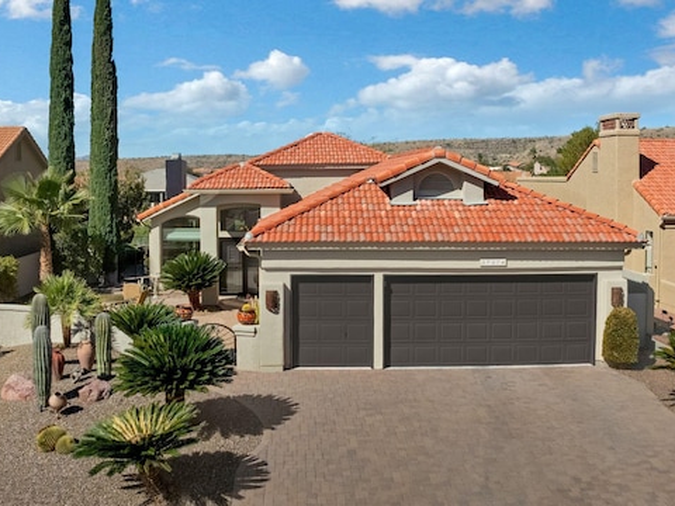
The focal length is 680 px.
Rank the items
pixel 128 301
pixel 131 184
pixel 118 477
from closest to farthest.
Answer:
pixel 118 477 < pixel 128 301 < pixel 131 184

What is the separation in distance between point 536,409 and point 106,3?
93.3 feet

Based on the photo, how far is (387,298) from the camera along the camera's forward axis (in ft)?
57.9

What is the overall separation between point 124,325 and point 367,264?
20.5ft

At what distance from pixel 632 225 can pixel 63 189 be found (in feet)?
74.7

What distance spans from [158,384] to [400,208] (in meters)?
9.04

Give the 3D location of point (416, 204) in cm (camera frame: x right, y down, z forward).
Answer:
(221, -135, 1894)

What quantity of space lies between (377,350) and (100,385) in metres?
6.89

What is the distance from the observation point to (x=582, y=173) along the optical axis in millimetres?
31335

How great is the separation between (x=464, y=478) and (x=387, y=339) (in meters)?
6.35

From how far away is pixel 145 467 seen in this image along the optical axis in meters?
10.0

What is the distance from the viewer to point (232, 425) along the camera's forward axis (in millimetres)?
13706

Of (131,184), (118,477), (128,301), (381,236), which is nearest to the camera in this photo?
(118,477)

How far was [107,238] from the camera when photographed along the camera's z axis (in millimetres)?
31800

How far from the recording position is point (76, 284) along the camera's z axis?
1870 cm

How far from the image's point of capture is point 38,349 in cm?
1408

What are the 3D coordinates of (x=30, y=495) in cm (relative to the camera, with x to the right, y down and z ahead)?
(-497, 392, 1080)

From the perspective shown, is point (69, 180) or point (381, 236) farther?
point (69, 180)

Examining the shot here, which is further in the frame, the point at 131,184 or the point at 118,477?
the point at 131,184

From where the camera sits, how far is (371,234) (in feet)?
57.5

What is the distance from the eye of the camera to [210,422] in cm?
1378

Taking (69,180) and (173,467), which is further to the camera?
(69,180)

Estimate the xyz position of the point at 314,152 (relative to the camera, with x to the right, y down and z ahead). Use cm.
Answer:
(-105, -451, 3040)
